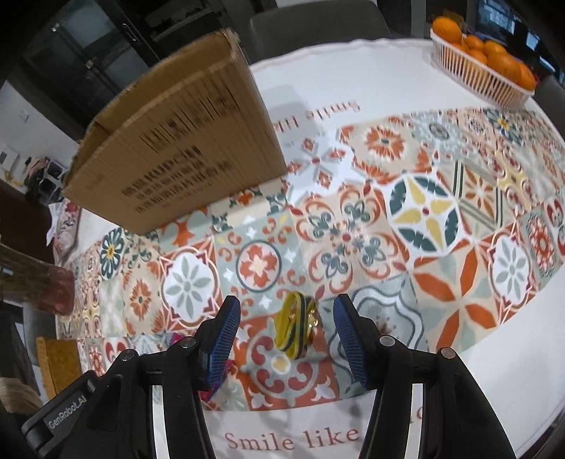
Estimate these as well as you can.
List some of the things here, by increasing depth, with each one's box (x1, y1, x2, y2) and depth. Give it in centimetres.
brown cardboard box: [64, 31, 286, 234]; 14.7 cm
yellow striped hair tie: [274, 292, 318, 359]; 16.9 cm

